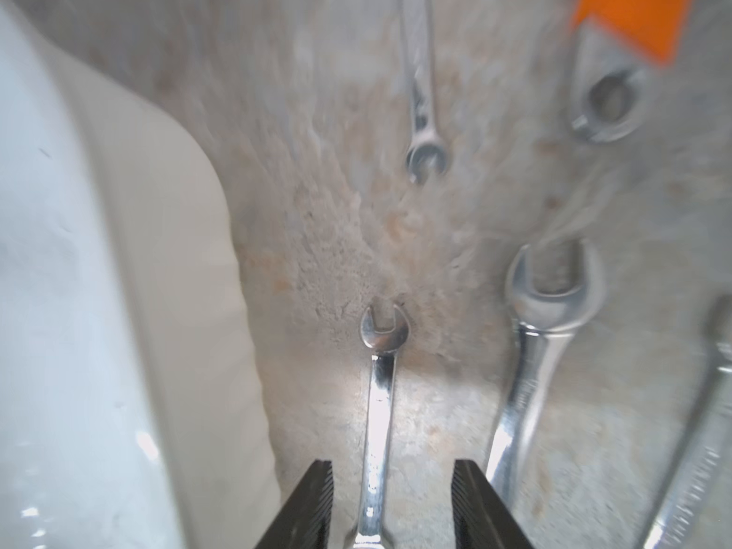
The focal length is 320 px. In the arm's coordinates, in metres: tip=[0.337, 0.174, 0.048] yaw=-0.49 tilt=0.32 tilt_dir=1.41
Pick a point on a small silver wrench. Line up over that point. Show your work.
Small silver wrench: at (377, 386)
Spot straight below the gripper: (407, 402)
Gap right in the image: about -0.012 m
Gap up in the image: about 0.006 m
Image right, in the arm's axes = (cos(yaw), sin(yaw)) = (cos(-0.49), sin(-0.49)) = (0.882, -0.471)
Image up, in the arm's axes = (-sin(yaw), cos(yaw)) = (0.471, 0.882)
Move = gap right * image right + gap up * image up = -0.012 * (0.882, -0.471) + 0.006 * (0.471, 0.882) = (-0.008, 0.011) m
Target = tip + move = (0.337, 0.174) + (-0.008, 0.011) = (0.329, 0.185) m
Distance to move = sqrt((-0.008)^2 + 0.011^2) = 0.014 m
Lined up already (within 0.02 m)? 0.014 < 0.02, so yes
